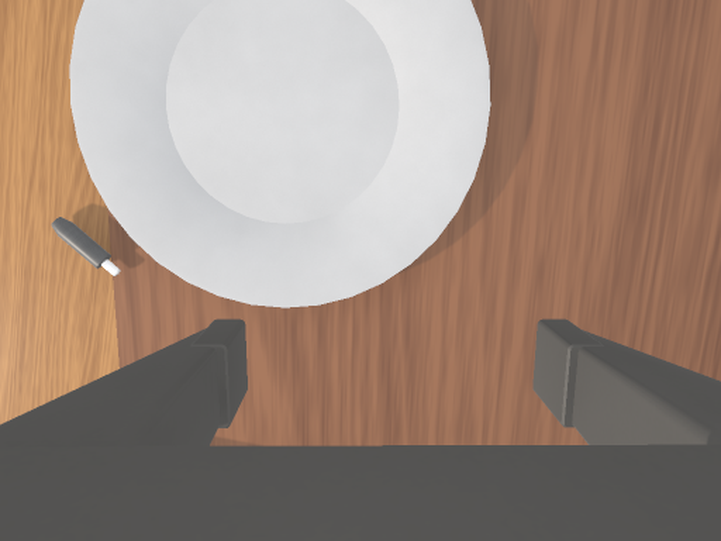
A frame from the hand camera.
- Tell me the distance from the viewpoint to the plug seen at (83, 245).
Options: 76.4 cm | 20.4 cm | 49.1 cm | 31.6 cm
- 31.6 cm
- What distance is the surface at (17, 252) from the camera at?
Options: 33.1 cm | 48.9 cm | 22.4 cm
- 33.1 cm
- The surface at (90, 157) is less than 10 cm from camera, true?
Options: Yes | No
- No
